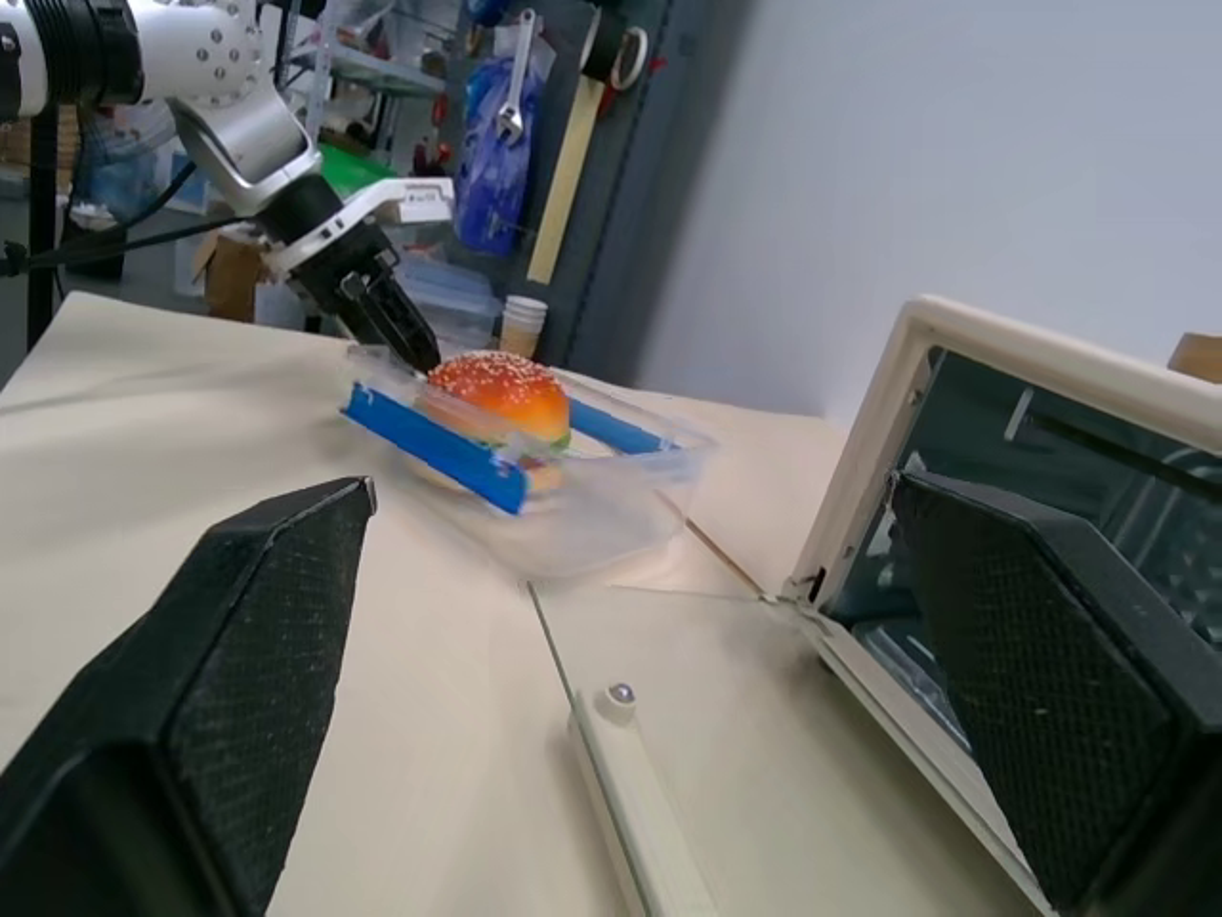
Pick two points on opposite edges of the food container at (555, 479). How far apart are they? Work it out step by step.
True span ≈ 21.4 cm
Edges: (349, 393), (679, 531)
Apparent span = √((679 − 349)² + (531 − 393)²) = 358 px
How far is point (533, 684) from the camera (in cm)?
31.1
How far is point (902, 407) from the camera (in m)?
0.33
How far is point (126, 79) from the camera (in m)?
0.34
